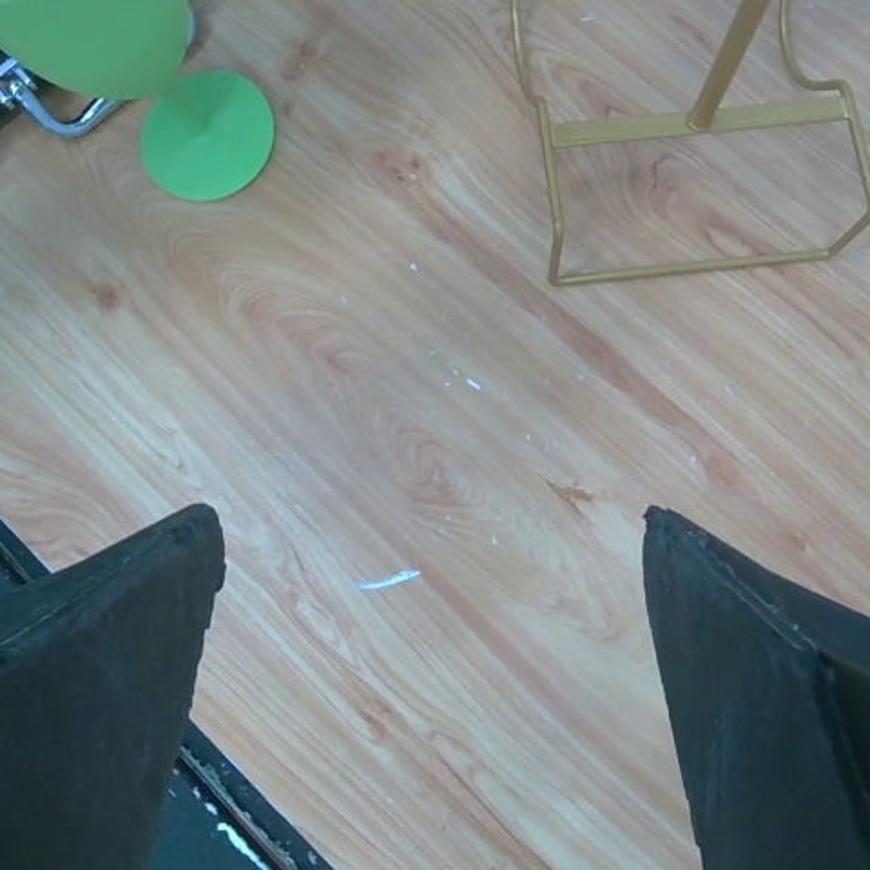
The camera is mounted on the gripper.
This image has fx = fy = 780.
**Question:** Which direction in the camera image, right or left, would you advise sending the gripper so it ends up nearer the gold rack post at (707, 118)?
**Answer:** Right

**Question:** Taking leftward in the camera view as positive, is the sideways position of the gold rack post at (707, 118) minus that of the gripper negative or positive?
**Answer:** Negative

